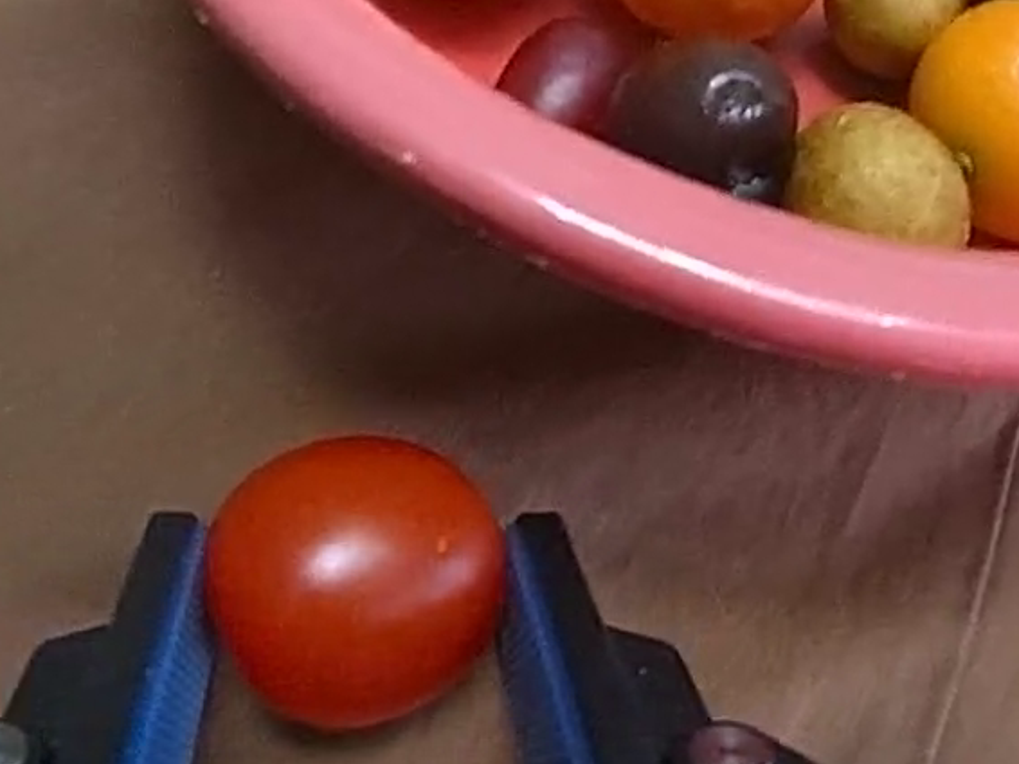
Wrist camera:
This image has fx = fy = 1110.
(1) Which way does the pink colander slide in the picture if it's pulled away from the red tomato at (359, 577), right or left?
Solution: Right
(2) Which way, leftward or rightward in the camera's view, must the red tomato at (359, 577) be slid to knock into the pink colander?
Solution: Rightward
